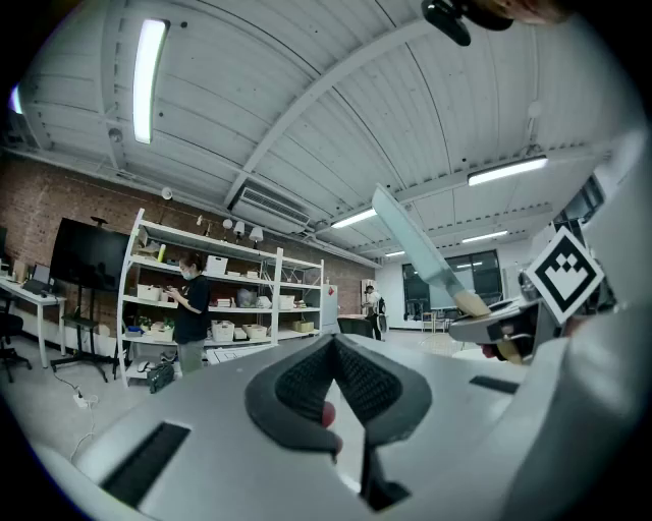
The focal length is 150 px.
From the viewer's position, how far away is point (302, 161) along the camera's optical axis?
1808mm

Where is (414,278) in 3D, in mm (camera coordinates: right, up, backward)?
(3231, -687, -5386)

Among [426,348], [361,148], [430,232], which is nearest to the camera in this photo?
[361,148]

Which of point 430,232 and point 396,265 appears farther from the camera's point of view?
point 396,265

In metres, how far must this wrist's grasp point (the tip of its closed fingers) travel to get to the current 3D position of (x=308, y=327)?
2.793

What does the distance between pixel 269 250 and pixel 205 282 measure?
1.911 m

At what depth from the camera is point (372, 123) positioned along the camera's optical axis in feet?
4.173

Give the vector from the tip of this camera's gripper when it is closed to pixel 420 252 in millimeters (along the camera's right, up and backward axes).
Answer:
(103, 62, -61)

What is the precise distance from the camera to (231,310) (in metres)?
1.773

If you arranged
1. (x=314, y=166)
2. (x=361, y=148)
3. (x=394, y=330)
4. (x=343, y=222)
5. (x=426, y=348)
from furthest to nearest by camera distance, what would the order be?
1. (x=394, y=330)
2. (x=426, y=348)
3. (x=343, y=222)
4. (x=314, y=166)
5. (x=361, y=148)

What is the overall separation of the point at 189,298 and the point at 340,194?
2.460m

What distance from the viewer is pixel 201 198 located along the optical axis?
2009mm

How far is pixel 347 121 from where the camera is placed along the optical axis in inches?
50.33

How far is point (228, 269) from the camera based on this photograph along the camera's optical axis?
7.730 feet

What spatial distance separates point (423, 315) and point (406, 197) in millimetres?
4363

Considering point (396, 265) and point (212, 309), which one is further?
point (396, 265)

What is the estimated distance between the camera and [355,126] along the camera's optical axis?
4.363ft

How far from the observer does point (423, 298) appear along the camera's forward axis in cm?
502.5

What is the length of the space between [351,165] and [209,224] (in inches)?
84.26

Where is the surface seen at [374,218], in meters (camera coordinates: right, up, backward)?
(0.984, 0.906, -3.186)

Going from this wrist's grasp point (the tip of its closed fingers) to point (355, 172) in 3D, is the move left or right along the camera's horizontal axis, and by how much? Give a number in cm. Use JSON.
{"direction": "right", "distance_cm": 36.4}

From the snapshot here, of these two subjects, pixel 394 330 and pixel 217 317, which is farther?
pixel 394 330

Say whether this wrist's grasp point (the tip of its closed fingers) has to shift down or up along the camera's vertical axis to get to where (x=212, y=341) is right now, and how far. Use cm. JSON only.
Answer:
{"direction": "down", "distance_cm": 96.0}

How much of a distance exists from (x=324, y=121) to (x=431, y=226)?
3354 millimetres

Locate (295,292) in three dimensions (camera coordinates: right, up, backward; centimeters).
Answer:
(-71.0, -70.6, -327.5)

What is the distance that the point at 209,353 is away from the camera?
2.649 feet

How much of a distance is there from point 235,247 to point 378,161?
2239 mm
